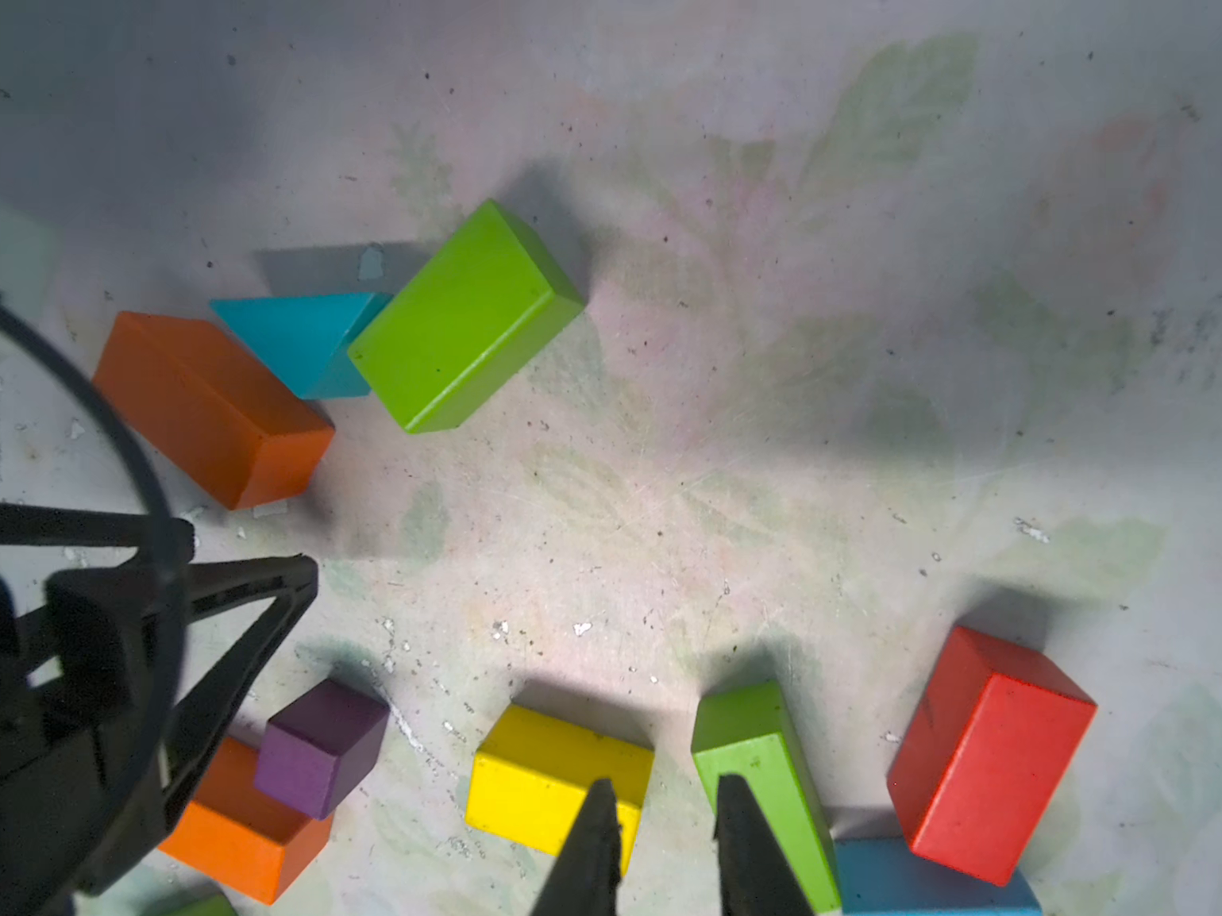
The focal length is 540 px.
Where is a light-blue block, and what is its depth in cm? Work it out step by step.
Position in the image: (915, 904)
Edges: (841, 895), (1033, 895)
Size in the image = 1033 − 841 = 192 px
Physical size ≈ 5.7 cm
Depth = focal length × physical size ÷ size in the image = 540 × 5.7 ÷ 192 = 16.0 cm
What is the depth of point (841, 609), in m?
0.180
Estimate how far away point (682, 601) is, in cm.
18.8
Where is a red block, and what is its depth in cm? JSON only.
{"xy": [1006, 716], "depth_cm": 14.9}
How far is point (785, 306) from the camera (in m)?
0.165
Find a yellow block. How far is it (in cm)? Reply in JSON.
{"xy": [540, 762], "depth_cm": 18.1}
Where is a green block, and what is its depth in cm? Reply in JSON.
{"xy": [492, 299], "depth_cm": 14.7}
